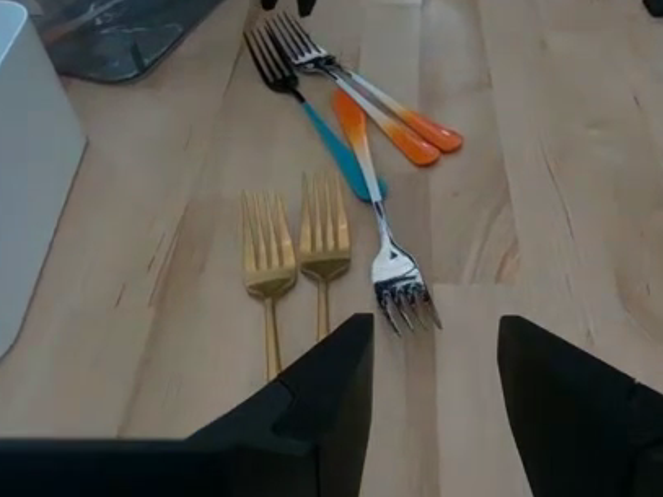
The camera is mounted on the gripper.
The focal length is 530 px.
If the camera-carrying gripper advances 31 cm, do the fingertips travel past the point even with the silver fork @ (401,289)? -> yes
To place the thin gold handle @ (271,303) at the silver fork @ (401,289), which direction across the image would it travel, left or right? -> right
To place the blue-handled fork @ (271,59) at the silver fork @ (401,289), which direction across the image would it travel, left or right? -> right
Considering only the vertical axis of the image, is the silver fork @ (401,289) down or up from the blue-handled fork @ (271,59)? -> down
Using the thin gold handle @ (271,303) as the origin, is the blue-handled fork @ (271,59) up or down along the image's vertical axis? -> up
